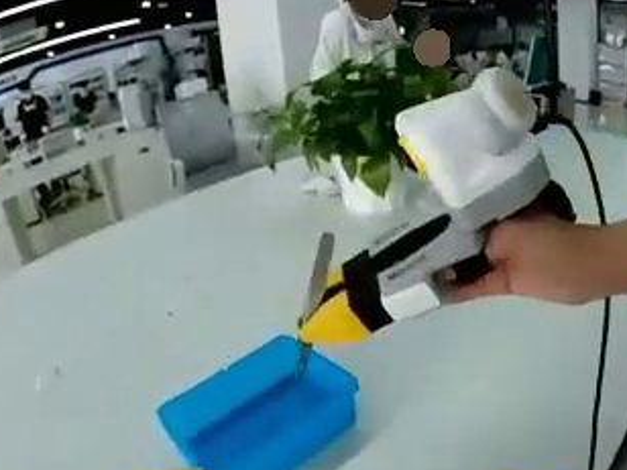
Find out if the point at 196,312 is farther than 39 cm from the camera yes
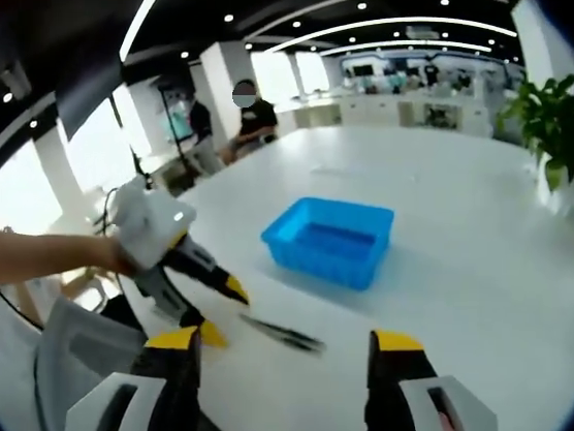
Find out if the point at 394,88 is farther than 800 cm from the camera no
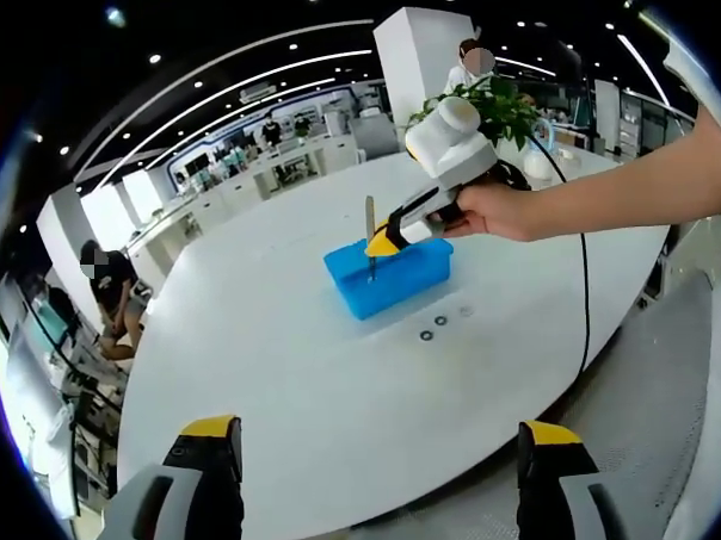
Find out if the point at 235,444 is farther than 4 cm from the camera yes
